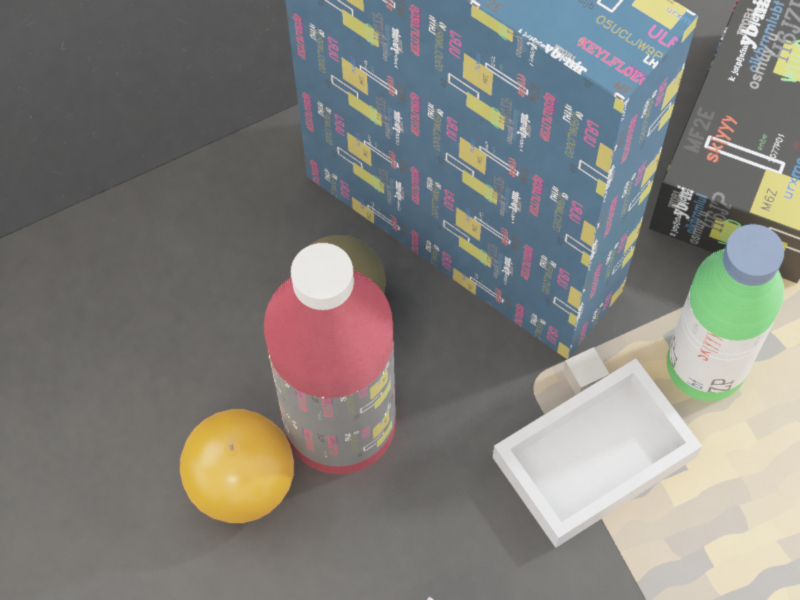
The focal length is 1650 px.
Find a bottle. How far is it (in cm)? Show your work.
Position in the image: (727, 315)
Edges: (688, 293), (768, 330)
Apparent size = sqrt((768 - 688)^2 + (330 - 293)^2) = 88 px
True size: about 4.8 cm
Distance = focal length * true size / apparent size = 1650 * 4.8 / 88 = 90.0 cm
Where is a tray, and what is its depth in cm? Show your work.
Position in the image: (596, 452)
Edges: (522, 498), (670, 404)
Apparent size = sqrt((670 - 522)^2 + (498 - 404)^2) = 175 px
True size: about 10.5 cm
Distance = focal length * true size / apparent size = 1650 * 10.5 / 175 = 99.0 cm
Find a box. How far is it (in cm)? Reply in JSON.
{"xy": [496, 137], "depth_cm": 84.7}
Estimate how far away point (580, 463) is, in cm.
98.3
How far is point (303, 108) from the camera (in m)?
0.985
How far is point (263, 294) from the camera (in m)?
1.034
